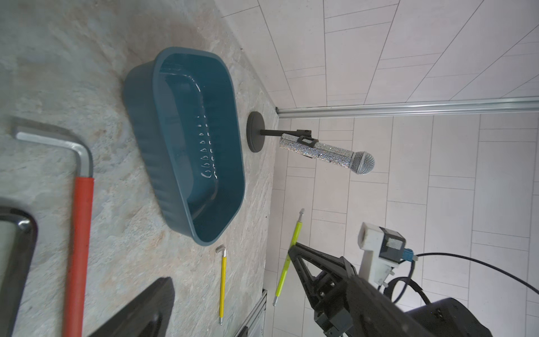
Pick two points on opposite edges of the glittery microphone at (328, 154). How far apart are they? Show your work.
True size ≈ 22.4 cm
Opposite edges: (279, 142), (373, 166)
Apparent size = √((373 - 279)² + (166 - 142)²) = 97 px
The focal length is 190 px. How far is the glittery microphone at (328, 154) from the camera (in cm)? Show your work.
Distance from the camera = focal length × true size / apparent size = 190 × 22.4 / 97 = 43.9 cm
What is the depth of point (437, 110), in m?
0.633
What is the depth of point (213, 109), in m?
0.328
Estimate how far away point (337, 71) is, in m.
0.534
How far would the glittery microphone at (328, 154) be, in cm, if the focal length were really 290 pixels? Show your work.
Distance from the camera = focal length × true size / apparent size = 290 × 22.4 / 97 = 67.0 cm
